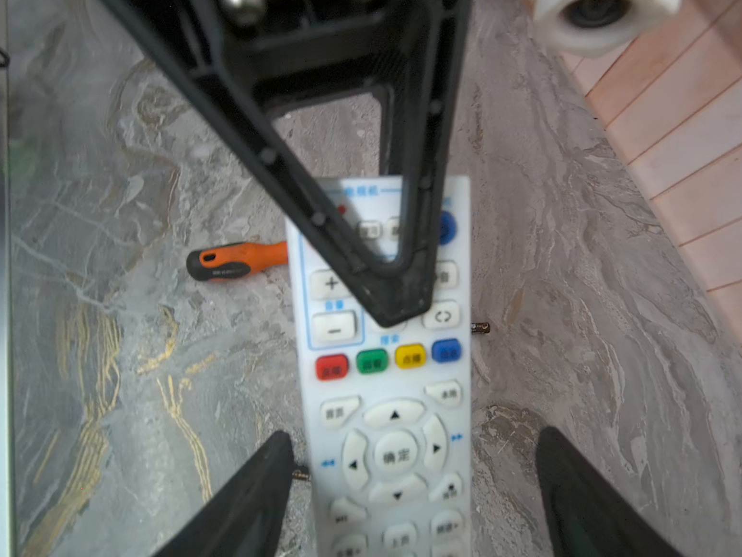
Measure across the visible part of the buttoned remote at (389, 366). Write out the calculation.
Physical size ≈ 4.8 cm
Edge pixels: (299, 366), (470, 366)
Apparent size = 470 - 299 = 171 px
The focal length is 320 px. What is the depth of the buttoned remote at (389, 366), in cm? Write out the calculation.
Distance = focal length * physical size / apparent size = 320 * 4.8 / 171 = 9.0 cm
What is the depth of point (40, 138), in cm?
30.3
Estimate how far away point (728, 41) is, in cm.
39.2
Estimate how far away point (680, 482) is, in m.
0.33
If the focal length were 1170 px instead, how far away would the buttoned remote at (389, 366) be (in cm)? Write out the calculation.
Distance = focal length * physical size / apparent size = 1170 * 4.8 / 171 = 32.8 cm
